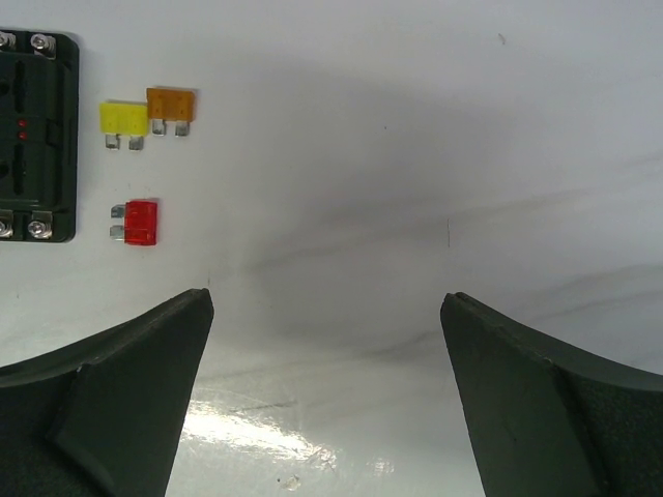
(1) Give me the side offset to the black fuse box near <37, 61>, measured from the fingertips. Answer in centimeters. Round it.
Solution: About 11 cm to the left.
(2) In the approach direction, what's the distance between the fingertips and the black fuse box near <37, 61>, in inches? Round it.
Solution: The black fuse box near <37, 61> is 3 in ahead.
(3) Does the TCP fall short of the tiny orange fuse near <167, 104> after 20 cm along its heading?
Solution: No
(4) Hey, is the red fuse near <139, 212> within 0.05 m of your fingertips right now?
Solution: No
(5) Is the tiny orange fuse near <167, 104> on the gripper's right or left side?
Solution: I'm going with left.
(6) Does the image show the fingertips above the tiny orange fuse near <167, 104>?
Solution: No.
